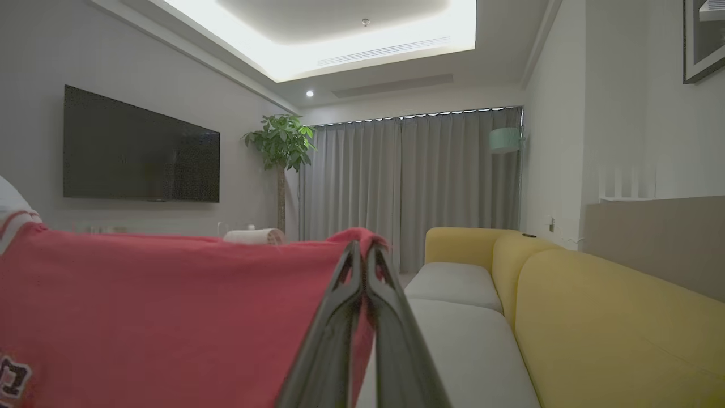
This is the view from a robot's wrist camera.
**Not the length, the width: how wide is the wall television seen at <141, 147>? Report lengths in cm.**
Approximately 72.3cm.

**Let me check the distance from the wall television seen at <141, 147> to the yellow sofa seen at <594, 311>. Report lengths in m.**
Approximately 2.833m.

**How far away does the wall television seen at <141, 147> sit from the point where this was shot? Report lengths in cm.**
Approximately 213.6cm.

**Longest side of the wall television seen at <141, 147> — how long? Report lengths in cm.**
Approximately 121.4cm.

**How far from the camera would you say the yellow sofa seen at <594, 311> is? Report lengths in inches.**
Approximately 22.6in.

